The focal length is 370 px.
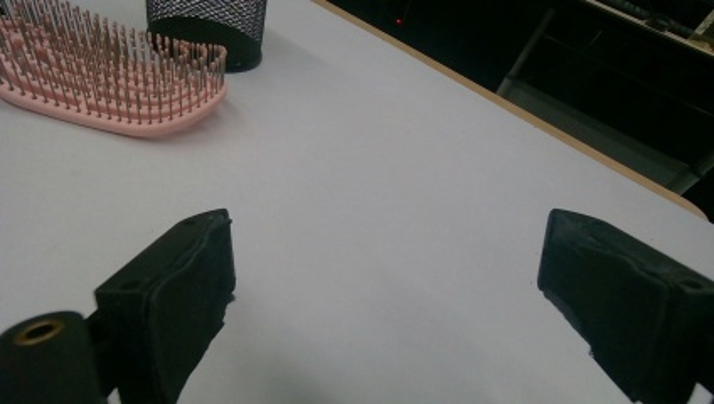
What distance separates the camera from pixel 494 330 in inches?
6.74

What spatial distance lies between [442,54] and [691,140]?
3.292 ft

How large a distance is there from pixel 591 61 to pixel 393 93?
1.462m

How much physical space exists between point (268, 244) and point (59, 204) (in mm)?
85

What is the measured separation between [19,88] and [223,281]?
0.581ft

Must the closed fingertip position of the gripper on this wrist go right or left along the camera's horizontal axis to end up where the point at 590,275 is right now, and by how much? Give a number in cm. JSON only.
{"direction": "right", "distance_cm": 4.2}

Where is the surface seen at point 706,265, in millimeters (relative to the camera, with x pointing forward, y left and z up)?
(280, -269, -49)

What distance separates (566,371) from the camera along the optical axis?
0.548 feet

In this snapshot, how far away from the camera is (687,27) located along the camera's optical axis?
115.0 centimetres

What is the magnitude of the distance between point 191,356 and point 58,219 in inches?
4.52

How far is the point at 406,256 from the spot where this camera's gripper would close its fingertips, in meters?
0.081

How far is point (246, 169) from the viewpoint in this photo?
0.651 feet

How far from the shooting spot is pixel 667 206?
1.109 feet

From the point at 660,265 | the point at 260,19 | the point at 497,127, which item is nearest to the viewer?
the point at 660,265

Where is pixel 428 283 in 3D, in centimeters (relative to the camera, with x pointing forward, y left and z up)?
(18.0, -3.5, -4.0)

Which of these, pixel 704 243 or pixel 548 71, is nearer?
pixel 704 243

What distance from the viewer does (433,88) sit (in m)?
0.370

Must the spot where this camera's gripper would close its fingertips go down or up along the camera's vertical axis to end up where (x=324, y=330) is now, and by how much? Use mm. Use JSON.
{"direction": "down", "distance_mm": 44}

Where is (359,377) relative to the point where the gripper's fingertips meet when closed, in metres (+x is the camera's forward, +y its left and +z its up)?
(0.023, 0.008, -0.059)

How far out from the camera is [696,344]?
0.061 meters

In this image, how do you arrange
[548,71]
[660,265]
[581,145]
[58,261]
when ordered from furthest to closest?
[548,71]
[581,145]
[58,261]
[660,265]

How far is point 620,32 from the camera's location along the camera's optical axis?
2.886 ft

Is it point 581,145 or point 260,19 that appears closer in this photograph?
point 260,19

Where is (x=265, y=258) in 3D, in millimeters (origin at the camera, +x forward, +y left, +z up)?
(161, 40, -25)

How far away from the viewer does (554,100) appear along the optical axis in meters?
1.496

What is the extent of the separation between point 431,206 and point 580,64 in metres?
1.571

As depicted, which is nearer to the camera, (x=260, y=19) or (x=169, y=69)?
(x=169, y=69)
